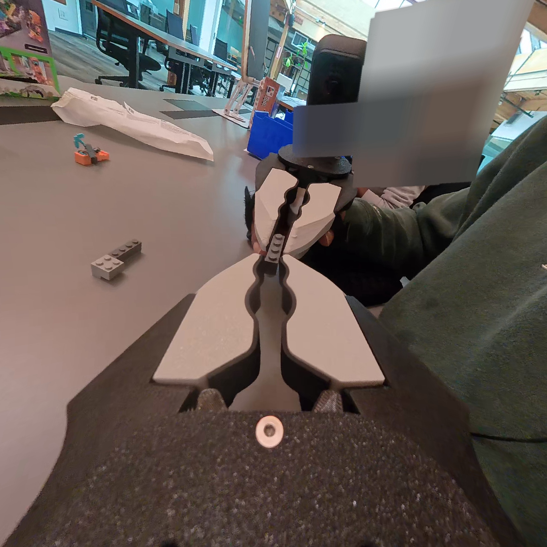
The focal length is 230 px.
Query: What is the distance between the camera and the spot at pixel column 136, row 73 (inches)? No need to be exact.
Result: approx. 98 in
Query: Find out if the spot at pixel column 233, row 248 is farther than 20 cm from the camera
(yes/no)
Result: yes
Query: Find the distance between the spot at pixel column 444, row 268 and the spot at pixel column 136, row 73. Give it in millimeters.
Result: approx. 3544 mm
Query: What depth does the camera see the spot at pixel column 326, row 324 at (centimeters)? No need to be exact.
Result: approx. 8 cm
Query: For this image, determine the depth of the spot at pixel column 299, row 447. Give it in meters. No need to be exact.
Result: approx. 0.05 m
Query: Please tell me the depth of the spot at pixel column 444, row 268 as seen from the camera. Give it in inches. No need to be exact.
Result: approx. 10 in
